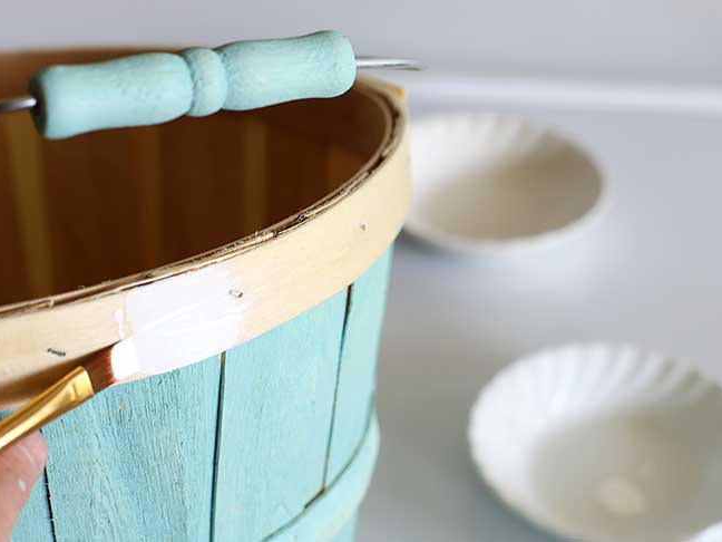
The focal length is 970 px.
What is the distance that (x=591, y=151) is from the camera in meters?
0.96

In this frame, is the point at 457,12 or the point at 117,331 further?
the point at 457,12

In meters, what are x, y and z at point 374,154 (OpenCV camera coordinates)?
(0.01, -0.05, 0.44)

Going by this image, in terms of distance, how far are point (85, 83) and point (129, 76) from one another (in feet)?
0.05

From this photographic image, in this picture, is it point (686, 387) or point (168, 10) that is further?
point (168, 10)

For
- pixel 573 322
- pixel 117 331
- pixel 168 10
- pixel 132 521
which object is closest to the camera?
pixel 117 331

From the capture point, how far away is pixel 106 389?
0.34m

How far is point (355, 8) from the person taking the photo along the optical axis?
1.16 meters

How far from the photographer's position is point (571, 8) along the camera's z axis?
47.0 inches

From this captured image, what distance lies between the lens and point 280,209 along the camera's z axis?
596 mm

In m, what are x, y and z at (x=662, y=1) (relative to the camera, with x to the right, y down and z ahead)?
(0.37, -0.33, 1.19)

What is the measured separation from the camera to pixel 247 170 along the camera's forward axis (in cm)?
60

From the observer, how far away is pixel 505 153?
996 millimetres

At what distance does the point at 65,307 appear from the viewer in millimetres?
308

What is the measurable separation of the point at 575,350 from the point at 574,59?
605 millimetres

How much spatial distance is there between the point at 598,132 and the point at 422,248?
1.08ft

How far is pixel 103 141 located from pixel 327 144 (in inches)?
6.7

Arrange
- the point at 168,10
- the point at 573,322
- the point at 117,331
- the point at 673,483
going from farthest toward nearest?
1. the point at 168,10
2. the point at 573,322
3. the point at 673,483
4. the point at 117,331

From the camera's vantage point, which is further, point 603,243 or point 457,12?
point 457,12

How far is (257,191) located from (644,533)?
336mm

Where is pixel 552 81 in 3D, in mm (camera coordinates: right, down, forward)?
(237, -234, 1205)

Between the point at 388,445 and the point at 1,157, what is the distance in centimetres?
33

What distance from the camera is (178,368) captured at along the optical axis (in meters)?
0.35
